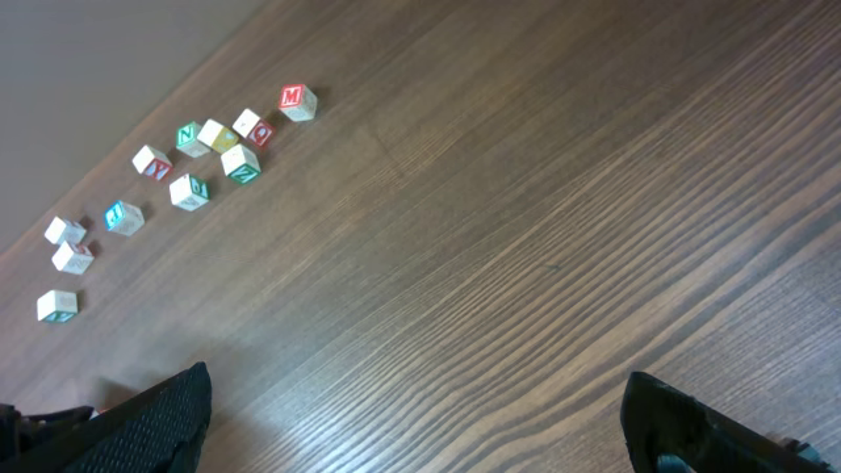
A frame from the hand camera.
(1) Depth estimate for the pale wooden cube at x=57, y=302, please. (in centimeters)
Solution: 53 cm.
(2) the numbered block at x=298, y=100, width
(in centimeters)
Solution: 4 cm.
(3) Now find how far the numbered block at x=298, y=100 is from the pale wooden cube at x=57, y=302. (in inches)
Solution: 16 in.
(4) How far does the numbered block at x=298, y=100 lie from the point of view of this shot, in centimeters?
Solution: 49 cm.
